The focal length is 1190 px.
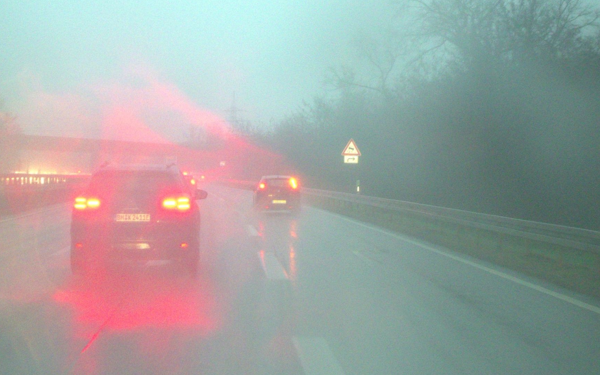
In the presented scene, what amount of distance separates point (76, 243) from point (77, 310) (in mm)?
883

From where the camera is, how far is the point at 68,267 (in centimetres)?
1589

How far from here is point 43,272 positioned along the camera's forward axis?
15774mm

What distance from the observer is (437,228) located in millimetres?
50081

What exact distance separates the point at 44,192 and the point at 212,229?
2283 millimetres

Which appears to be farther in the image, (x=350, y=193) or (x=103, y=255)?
(x=350, y=193)

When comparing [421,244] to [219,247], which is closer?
[219,247]

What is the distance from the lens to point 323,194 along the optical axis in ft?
166

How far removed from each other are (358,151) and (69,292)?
1389 inches

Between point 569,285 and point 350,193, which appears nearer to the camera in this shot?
point 569,285

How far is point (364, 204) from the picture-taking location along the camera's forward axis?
1988 inches

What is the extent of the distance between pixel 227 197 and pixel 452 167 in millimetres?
34825

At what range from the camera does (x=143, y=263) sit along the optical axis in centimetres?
1583

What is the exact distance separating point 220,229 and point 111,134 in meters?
1.93

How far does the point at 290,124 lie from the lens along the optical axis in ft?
166

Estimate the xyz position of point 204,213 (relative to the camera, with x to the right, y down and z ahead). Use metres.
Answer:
(-1.29, 0.35, 16.01)

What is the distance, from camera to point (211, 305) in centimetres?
1588

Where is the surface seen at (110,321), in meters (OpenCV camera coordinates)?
(-2.50, 1.76, 15.72)

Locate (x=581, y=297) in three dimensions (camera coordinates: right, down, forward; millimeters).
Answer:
(3552, 1378, 14994)

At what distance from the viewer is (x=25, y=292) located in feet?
50.8

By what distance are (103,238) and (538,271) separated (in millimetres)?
6989
